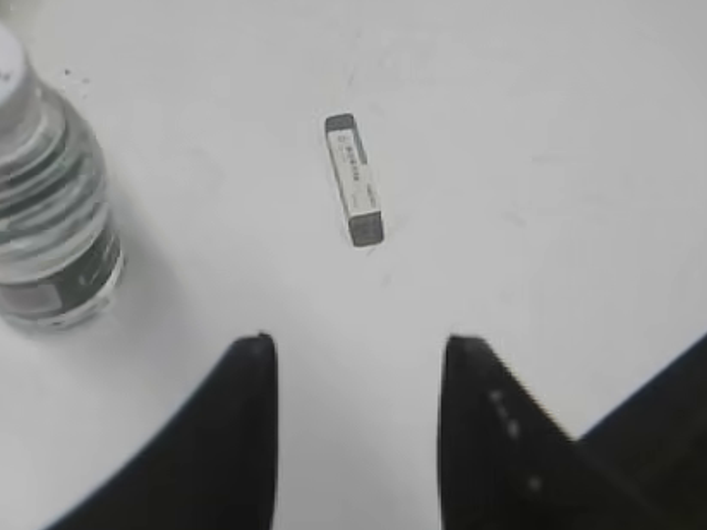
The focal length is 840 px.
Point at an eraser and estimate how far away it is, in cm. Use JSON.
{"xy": [354, 179], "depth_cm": 39.8}
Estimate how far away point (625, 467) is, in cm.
37.3
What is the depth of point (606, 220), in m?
0.420
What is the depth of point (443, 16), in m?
0.454
